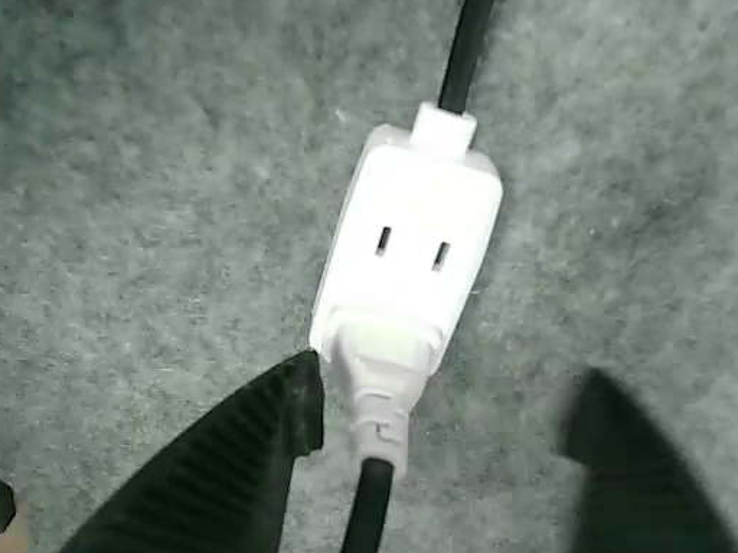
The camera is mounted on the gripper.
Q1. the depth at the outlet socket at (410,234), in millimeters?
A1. Around 127 millimeters.

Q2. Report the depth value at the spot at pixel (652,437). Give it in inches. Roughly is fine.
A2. That's 4 inches.

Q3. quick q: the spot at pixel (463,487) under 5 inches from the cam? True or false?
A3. false

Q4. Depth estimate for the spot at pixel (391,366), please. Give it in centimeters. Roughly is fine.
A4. About 12 centimeters from the camera.

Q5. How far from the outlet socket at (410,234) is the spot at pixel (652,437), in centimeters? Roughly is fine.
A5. It comes to 6 centimeters.

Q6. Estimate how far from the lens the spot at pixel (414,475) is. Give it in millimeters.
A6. Somewhere near 183 millimeters.

